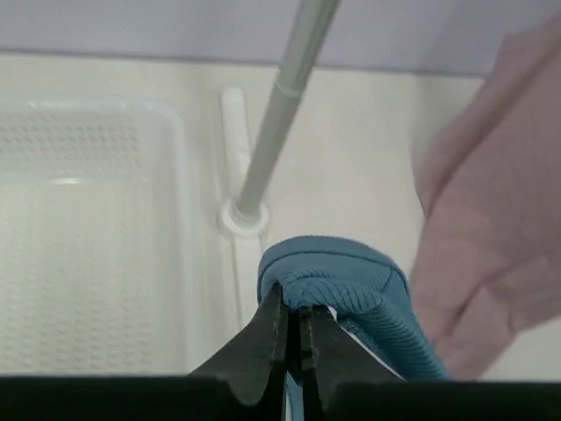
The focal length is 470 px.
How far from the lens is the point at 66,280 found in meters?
0.502

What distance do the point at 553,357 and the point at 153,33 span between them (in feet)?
2.125

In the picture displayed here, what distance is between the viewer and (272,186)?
59.8cm

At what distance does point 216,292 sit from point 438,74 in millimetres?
489

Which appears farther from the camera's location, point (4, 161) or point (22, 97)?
point (4, 161)

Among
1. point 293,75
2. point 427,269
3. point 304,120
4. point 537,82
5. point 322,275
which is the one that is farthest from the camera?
point 304,120

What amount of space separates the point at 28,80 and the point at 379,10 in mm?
451

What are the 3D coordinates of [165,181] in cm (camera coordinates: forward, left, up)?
(52.0, 12.4, 3.1)

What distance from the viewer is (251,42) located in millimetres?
644

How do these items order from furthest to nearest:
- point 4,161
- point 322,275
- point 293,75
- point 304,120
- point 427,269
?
point 304,120, point 427,269, point 4,161, point 293,75, point 322,275

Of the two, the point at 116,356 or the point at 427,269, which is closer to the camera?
the point at 116,356

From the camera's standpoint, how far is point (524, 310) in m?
0.526

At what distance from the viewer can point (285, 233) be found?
1.876 feet

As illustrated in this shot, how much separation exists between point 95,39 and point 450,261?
0.524 metres

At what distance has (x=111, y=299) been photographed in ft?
1.639

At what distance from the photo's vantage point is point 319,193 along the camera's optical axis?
60.4cm

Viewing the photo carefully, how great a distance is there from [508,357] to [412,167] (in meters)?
0.276

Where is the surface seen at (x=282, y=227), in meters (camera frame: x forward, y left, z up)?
(0.574, -0.003, -0.021)

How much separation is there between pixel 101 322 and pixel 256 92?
0.360m

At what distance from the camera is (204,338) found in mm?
497

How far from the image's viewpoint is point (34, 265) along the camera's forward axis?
1.652 ft

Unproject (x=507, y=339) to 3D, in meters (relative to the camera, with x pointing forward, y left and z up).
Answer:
(0.542, -0.273, -0.155)
